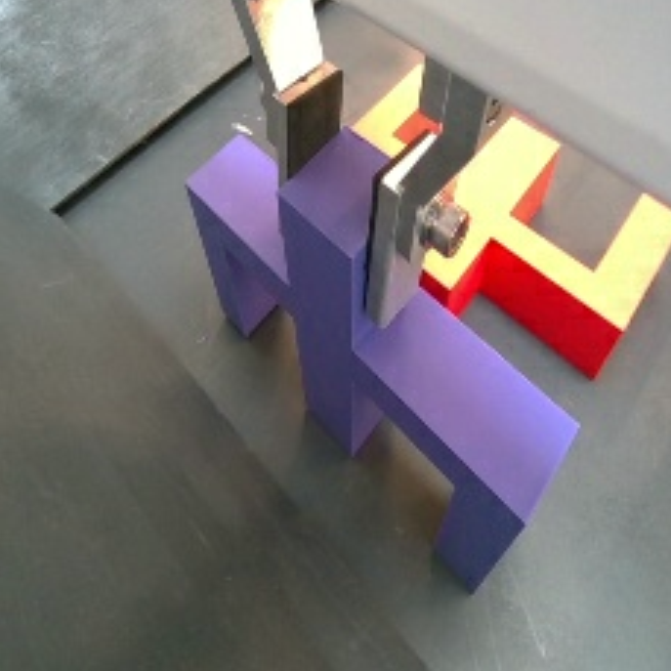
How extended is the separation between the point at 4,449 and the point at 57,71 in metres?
0.227

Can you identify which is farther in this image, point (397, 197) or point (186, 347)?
point (186, 347)

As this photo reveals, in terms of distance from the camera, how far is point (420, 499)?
196mm

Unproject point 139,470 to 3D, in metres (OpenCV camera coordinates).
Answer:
(-0.066, 0.034, 0.151)

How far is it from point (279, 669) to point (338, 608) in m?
0.037

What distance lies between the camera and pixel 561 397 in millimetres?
215

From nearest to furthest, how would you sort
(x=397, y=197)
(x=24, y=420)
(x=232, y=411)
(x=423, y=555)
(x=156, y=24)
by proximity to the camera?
(x=397, y=197)
(x=24, y=420)
(x=423, y=555)
(x=232, y=411)
(x=156, y=24)

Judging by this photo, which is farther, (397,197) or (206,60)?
(206,60)

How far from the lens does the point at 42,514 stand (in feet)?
0.384

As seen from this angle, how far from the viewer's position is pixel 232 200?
0.644ft

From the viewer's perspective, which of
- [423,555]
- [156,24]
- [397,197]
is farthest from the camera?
[156,24]

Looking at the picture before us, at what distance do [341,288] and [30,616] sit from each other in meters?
0.103

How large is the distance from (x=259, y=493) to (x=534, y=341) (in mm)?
144

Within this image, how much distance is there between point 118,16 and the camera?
0.971 ft

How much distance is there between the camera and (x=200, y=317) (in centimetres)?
24.4

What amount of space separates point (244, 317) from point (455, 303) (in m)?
0.103

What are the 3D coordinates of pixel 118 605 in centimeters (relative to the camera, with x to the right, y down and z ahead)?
(-5.4, 5.1, 11.1)

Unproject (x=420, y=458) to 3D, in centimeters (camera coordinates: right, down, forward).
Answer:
(3.8, 4.1, 20.5)

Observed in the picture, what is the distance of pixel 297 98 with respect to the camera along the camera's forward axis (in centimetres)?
13.8

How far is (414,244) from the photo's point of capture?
12.3cm

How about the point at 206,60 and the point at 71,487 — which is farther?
the point at 206,60

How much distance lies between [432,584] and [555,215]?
0.175m

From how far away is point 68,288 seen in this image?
8.43 inches
